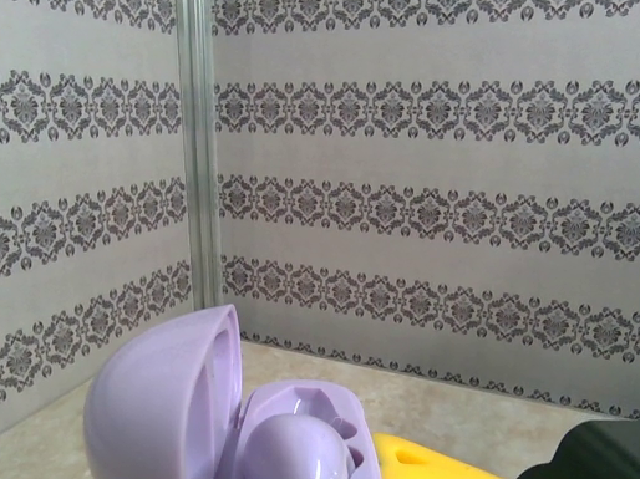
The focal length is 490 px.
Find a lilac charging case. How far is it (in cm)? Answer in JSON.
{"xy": [167, 429], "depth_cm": 5.4}
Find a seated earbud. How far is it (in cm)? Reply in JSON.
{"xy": [298, 464], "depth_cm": 5.8}
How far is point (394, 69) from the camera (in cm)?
62.5
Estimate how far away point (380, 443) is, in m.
0.081
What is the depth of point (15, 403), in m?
0.541
